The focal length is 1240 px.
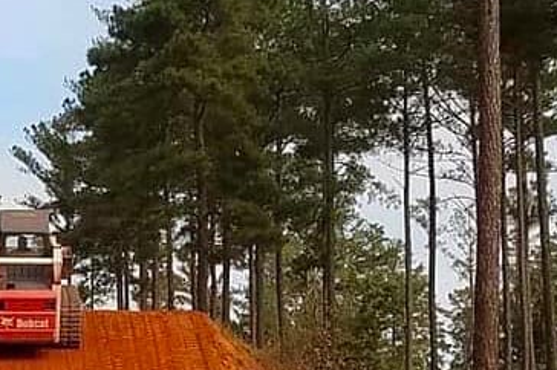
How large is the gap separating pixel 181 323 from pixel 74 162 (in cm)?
2983

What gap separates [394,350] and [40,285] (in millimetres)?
31051

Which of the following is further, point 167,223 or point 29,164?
point 29,164

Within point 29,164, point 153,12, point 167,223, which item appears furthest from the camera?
point 29,164

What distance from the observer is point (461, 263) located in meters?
56.7

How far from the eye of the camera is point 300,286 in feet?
180

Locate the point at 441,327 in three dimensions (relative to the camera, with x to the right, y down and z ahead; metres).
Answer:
(9.04, 7.92, 68.56)

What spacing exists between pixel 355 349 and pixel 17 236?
13805 mm

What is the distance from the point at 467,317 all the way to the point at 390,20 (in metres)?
31.0

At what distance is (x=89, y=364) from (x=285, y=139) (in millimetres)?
19988

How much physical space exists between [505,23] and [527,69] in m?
9.14

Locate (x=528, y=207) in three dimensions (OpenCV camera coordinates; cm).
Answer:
(897, 79, 4451)

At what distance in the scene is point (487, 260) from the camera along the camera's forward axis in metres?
19.7

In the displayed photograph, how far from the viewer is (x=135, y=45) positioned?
36.2 m

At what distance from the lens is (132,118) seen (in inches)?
1430

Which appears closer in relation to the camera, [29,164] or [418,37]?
[418,37]

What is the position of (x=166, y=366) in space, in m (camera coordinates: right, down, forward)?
(-1.92, 3.09, 21.09)

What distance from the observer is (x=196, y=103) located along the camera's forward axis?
36.4 meters

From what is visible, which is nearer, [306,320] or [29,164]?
[306,320]

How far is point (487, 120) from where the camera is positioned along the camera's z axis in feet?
66.2

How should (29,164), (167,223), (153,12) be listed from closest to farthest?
(153,12), (167,223), (29,164)

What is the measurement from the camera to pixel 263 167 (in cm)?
3756

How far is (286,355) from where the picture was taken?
81.2 feet
